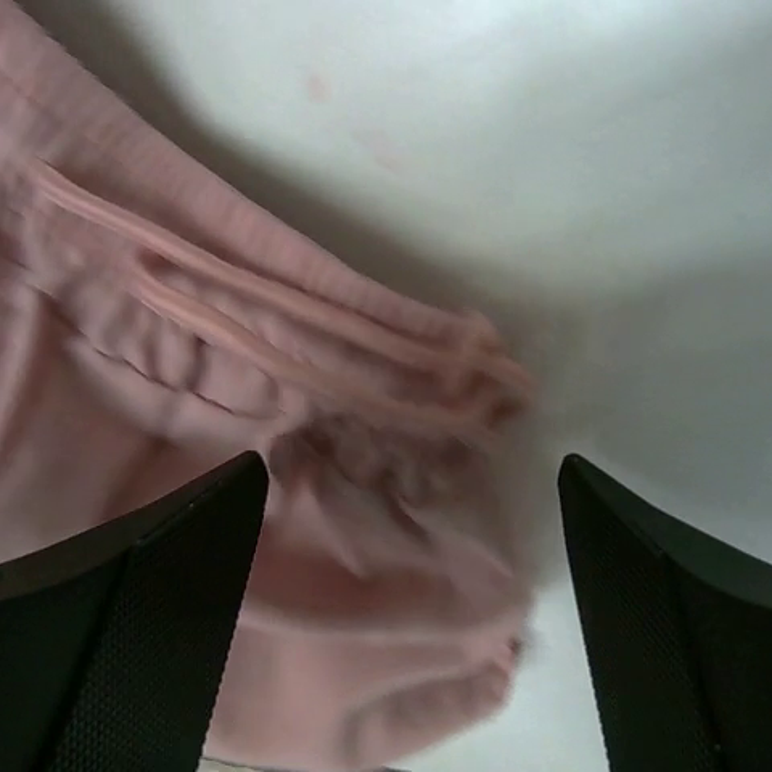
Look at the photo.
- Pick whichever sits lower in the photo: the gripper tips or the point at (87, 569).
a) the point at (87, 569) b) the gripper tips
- a) the point at (87, 569)
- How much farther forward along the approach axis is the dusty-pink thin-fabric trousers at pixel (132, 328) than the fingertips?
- 0.023 metres
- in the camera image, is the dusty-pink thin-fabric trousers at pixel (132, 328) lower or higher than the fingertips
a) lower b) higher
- b) higher
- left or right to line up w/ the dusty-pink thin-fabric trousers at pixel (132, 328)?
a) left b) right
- a) left
